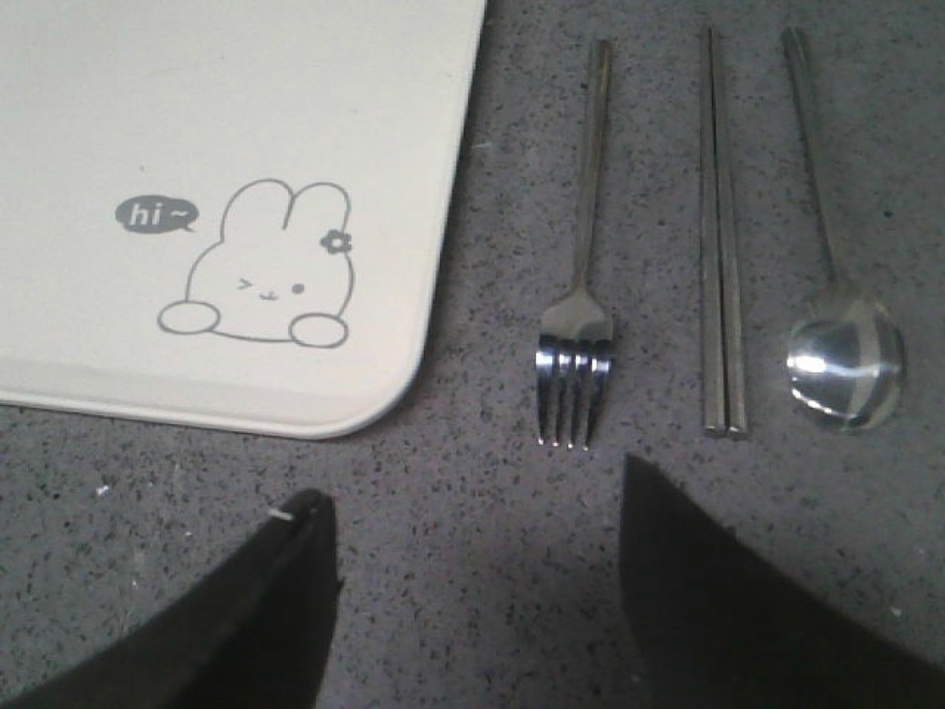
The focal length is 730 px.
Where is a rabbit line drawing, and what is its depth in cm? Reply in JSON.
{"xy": [273, 281], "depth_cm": 26.5}
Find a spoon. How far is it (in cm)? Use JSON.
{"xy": [845, 346], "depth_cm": 24.2}
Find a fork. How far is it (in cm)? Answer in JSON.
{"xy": [576, 336], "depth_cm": 24.1}
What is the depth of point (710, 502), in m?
0.223
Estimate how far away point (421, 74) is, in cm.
31.0
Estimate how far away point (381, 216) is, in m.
0.276
